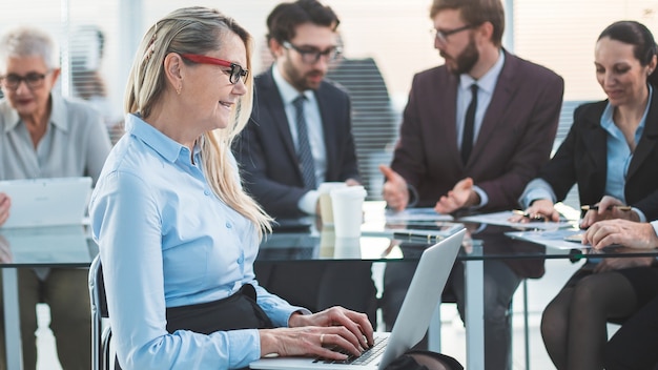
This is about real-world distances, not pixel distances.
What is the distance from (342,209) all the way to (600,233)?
69cm

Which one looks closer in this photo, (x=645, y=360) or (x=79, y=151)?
(x=645, y=360)

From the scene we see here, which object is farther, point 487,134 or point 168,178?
point 487,134

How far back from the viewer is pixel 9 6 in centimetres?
516

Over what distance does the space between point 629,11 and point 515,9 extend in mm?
664

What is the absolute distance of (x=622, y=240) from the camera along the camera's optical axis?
2.38 m

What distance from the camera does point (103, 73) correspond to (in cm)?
526

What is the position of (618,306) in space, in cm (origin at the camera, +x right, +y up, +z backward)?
(80, -34, -259)

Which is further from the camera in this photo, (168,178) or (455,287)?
(455,287)

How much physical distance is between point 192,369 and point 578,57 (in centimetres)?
407

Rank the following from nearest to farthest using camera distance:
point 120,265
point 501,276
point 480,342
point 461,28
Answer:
point 120,265 → point 480,342 → point 501,276 → point 461,28

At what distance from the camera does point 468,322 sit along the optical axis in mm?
2424

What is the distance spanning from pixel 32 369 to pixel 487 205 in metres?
1.59

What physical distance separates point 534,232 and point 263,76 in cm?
130

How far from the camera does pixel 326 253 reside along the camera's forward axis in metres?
2.33

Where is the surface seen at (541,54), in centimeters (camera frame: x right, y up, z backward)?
(119, 73, -522)

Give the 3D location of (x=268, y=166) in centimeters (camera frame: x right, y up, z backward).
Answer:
(-22, 7, -338)

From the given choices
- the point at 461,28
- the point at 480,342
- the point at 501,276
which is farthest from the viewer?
the point at 461,28

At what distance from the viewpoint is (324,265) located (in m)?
2.96

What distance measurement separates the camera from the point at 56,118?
331cm

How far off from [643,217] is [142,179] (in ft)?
5.34

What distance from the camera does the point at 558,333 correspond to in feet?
8.55

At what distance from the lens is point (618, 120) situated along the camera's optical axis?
3.04 meters
